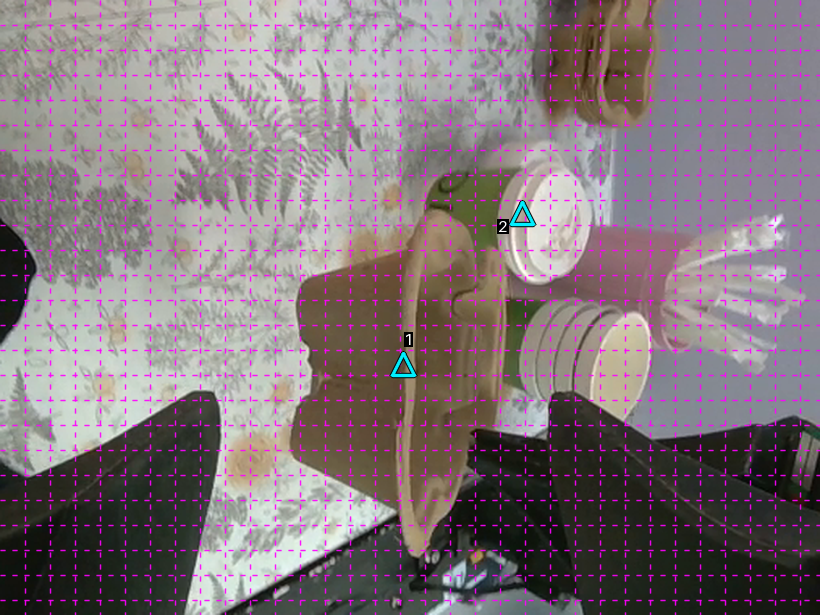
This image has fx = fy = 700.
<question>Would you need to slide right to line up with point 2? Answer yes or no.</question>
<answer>yes</answer>
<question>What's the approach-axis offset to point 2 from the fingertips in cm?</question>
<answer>Around 28.0 cm to go.</answer>
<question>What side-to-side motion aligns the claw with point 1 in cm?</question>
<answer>For point 1: 0.4 cm to the right.</answer>
